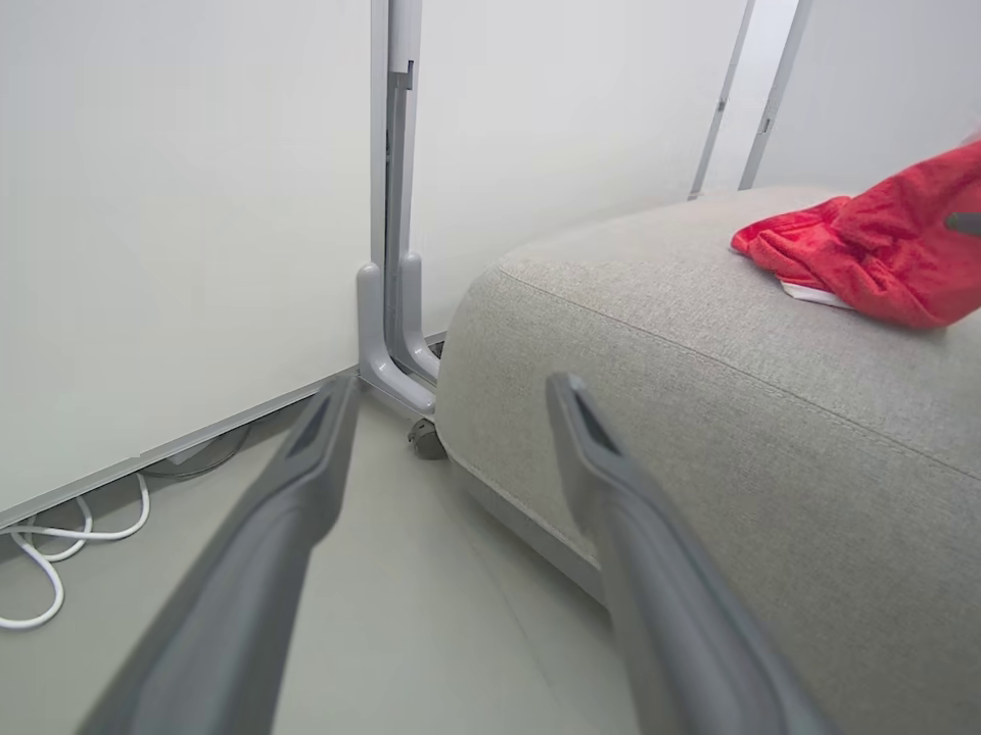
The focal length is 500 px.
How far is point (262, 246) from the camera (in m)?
0.590
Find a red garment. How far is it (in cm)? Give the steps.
Position in the image: (863, 248)
Edge pixels: (906, 168), (973, 311)
Span in pixels = √((973 - 906)² + (311 - 168)²) = 158 px
Actual span ≈ 10.9 cm
Distance = focal length × actual span / span in pixels = 500 × 10.9 / 158 = 34.5 cm
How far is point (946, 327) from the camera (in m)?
0.358
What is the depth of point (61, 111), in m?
0.404
